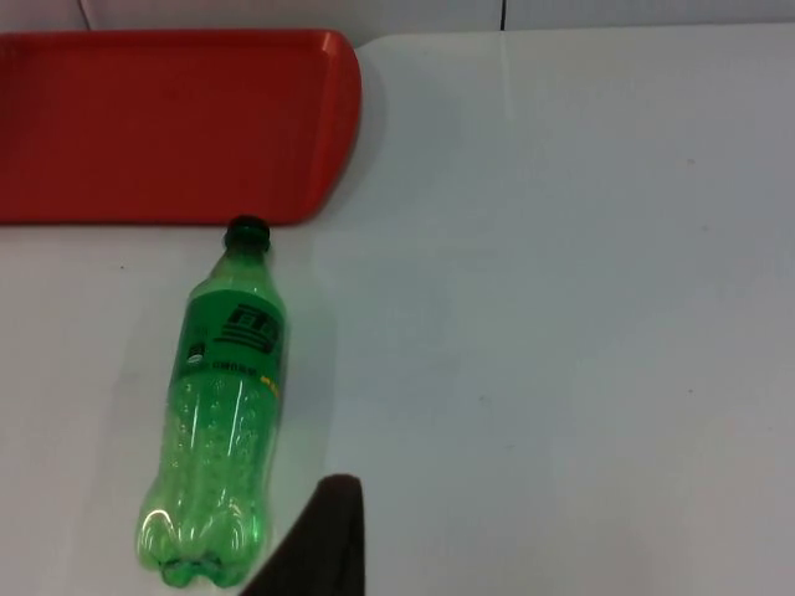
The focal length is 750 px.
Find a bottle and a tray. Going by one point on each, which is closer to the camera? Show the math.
Bottle: at (203, 512), depth ≈ 37.9 cm
Tray: at (131, 127), depth ≈ 64.8 cm
Compare the depths: 37.9 < 64.8
Answer: bottle
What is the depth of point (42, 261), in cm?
55.5
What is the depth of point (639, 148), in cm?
61.9
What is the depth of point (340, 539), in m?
0.092
